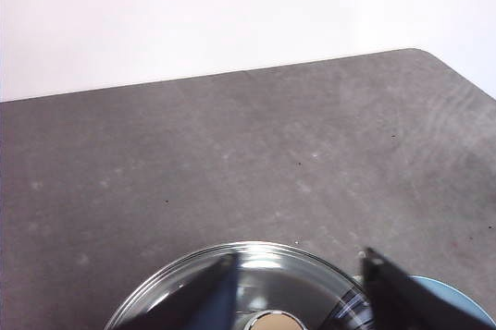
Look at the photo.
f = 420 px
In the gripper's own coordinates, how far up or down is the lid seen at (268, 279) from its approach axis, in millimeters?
161 mm down.
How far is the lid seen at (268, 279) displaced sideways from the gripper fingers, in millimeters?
32 mm to the left.
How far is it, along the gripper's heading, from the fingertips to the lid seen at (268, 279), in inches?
Roughly 9.0 in.
